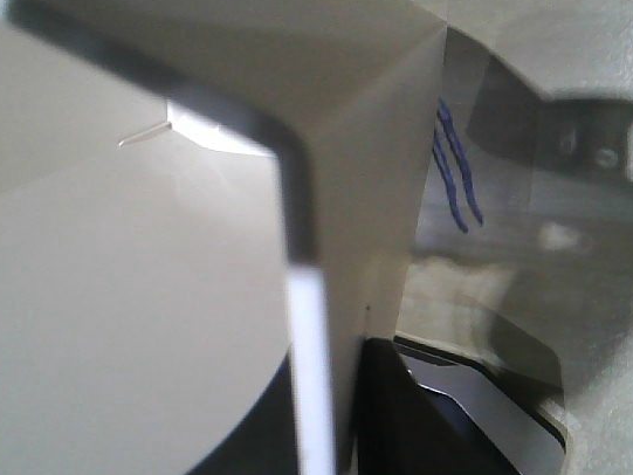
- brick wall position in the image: no brick wall visible
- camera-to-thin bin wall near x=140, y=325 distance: 301 millimetres
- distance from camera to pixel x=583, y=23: 662 millimetres
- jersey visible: no
